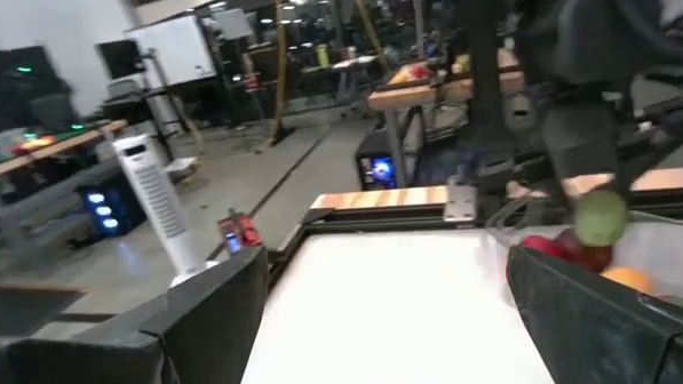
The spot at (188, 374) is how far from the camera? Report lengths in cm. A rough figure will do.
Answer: 7 cm.
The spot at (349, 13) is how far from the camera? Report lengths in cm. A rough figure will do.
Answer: 446 cm.
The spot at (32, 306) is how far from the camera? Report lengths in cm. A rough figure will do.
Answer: 256 cm.
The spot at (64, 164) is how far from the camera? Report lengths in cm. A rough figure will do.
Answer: 334 cm.
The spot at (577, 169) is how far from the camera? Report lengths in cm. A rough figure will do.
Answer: 29 cm.
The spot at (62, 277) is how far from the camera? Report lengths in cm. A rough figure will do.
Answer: 288 cm.
